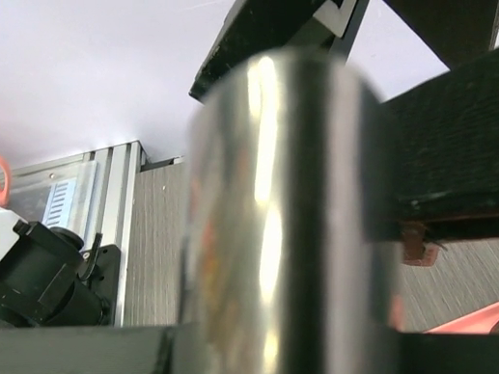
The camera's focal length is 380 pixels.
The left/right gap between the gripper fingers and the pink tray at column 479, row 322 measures 17.0 cm to the right.
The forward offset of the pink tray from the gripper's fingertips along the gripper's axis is 8.2 cm.
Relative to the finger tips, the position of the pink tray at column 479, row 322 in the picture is lower.
